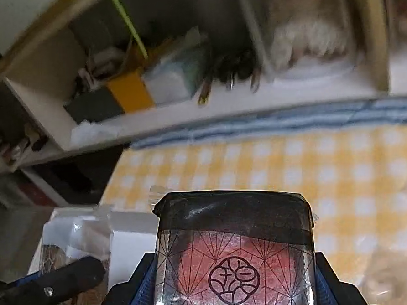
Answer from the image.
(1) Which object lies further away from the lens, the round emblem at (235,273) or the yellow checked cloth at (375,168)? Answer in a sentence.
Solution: Of the two, the round emblem at (235,273) and the yellow checked cloth at (375,168), the farther is the yellow checked cloth.
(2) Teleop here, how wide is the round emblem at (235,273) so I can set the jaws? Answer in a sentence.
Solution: To fit around the round emblem at (235,273), the fingers should spread 1.9 cm.
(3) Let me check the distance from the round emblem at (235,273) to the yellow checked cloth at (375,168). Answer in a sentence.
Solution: The actual distance between the round emblem at (235,273) and the yellow checked cloth at (375,168) is close to 22.1 cm.
